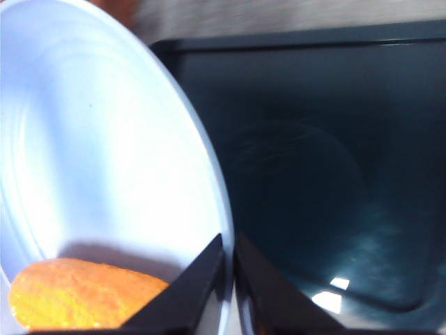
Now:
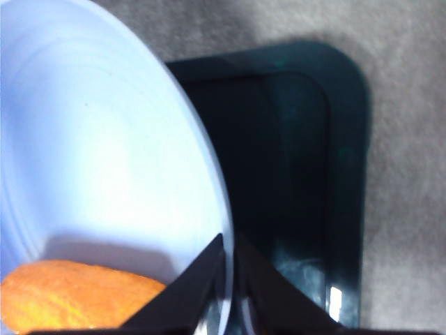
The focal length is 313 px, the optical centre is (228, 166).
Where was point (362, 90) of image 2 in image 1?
out of view
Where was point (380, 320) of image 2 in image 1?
out of view
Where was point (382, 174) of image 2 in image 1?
out of view
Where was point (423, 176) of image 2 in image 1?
out of view
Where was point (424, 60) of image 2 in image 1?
out of view
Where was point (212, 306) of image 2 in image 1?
on the gripper
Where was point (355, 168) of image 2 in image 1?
out of view
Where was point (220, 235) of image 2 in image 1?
on the gripper
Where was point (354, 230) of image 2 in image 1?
out of view
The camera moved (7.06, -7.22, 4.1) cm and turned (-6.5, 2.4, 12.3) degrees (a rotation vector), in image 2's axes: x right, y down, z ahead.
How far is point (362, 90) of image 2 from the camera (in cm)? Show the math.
In image 1: out of view, so can't triangulate
Depth by eye ≈ 10.7 cm
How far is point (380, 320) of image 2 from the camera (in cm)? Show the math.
In image 1: out of view, so can't triangulate
Depth by eye ≈ 11.5 cm
